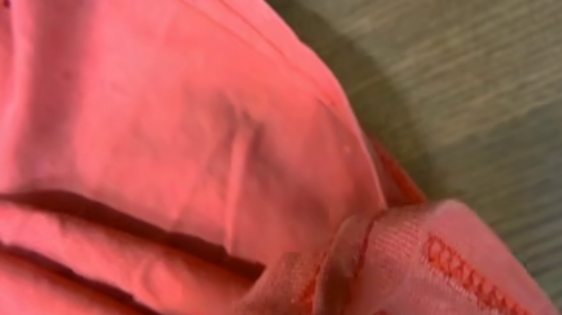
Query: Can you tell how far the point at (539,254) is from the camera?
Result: 4.9 inches
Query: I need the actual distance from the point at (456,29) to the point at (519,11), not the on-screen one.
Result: 0.6 inches
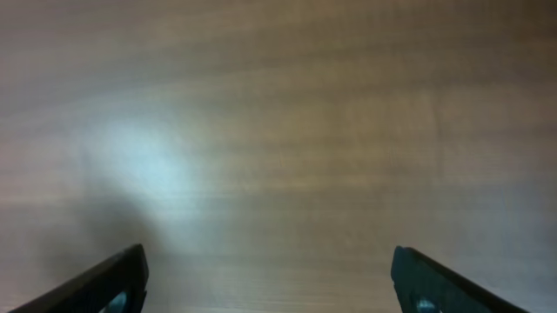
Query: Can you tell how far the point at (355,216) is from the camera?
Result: 11.8 inches
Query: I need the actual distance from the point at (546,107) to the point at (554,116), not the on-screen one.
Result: 0.4 inches
